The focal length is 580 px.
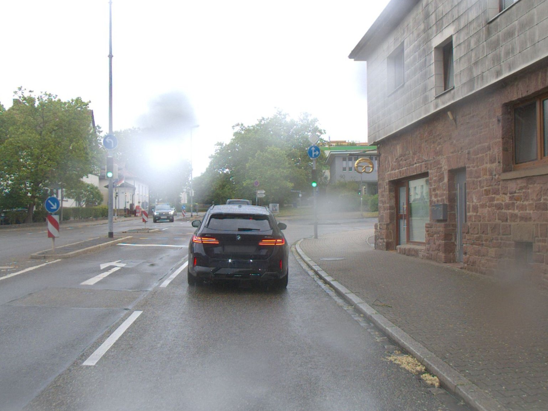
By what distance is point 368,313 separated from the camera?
8.38 meters

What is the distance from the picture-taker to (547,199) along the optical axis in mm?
9420

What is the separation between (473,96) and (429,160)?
2795 mm

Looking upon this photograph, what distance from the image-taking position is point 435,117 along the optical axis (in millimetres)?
13990

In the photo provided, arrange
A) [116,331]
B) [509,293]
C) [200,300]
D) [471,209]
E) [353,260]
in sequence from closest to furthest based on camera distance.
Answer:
[116,331] → [509,293] → [200,300] → [471,209] → [353,260]

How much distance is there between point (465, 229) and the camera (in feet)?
40.1

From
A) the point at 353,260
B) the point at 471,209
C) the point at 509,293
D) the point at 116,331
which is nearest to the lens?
the point at 116,331

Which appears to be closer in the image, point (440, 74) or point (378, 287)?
point (378, 287)

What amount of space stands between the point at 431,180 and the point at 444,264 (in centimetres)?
229

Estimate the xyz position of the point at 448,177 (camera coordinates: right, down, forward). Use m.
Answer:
(3.98, -0.60, 13.28)

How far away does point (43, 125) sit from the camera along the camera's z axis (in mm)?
52344

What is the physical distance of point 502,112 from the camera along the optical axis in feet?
35.4

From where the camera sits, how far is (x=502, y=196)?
35.7 ft

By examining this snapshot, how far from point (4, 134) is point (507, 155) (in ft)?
149

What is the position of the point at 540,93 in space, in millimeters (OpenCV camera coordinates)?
(4460, -1794, 9795)

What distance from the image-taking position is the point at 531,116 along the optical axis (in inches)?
409

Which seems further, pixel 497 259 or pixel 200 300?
pixel 497 259

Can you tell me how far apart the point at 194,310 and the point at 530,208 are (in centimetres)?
589

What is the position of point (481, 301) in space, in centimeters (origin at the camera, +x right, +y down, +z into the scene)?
(304, 134, 855)

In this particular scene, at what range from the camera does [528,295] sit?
8.90 meters

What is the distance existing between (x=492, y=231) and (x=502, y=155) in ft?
4.54

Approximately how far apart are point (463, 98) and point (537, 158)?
2289 millimetres

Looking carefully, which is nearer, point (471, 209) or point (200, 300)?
point (200, 300)
